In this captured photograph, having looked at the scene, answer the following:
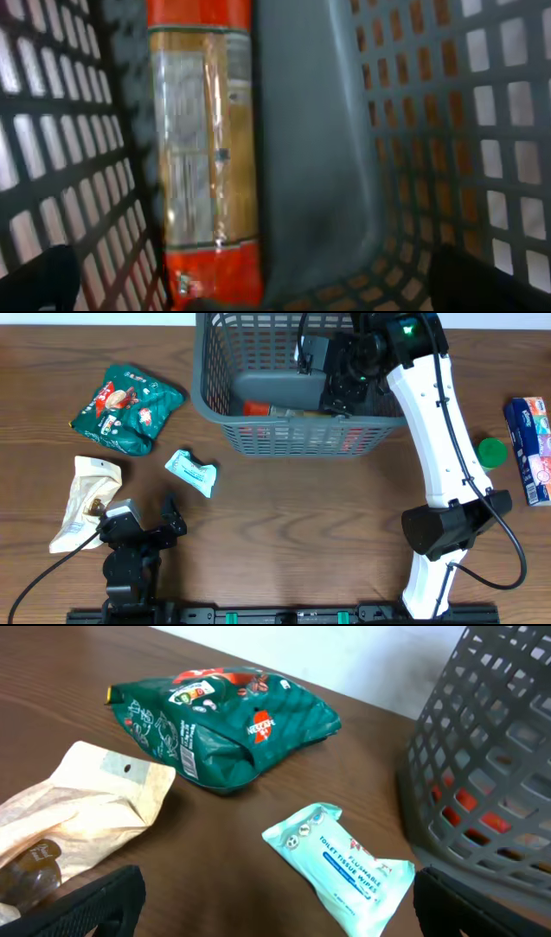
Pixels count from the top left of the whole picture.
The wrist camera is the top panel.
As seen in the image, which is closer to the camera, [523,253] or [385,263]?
[523,253]

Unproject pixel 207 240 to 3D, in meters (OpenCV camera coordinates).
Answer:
(-0.060, 0.075, 0.293)

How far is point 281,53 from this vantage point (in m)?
0.327

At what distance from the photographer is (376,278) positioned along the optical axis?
1.113 ft

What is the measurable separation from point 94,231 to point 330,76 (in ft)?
0.842

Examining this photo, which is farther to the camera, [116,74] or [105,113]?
[116,74]

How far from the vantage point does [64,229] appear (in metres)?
0.146

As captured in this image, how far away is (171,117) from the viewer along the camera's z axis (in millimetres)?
276

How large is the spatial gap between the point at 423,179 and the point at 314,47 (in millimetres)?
162

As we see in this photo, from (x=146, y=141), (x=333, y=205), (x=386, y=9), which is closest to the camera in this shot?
(x=386, y=9)

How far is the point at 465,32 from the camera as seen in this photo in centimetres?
21.2

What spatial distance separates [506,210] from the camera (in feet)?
0.704

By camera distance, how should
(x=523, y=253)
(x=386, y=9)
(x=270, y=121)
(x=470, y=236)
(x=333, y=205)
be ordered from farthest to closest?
(x=333, y=205) > (x=270, y=121) > (x=386, y=9) > (x=470, y=236) > (x=523, y=253)

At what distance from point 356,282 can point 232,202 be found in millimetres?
154

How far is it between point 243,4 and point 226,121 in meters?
0.105

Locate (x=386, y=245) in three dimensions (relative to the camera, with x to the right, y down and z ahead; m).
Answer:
(0.115, 0.094, 0.355)

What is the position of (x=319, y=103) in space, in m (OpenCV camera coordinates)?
(0.045, -0.052, 0.342)

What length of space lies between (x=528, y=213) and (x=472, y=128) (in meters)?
0.059

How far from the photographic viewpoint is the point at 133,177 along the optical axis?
0.937 ft

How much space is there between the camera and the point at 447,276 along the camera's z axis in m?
0.094

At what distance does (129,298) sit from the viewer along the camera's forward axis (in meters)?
0.204

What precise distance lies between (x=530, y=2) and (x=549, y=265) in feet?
0.466

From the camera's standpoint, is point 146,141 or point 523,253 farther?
point 146,141
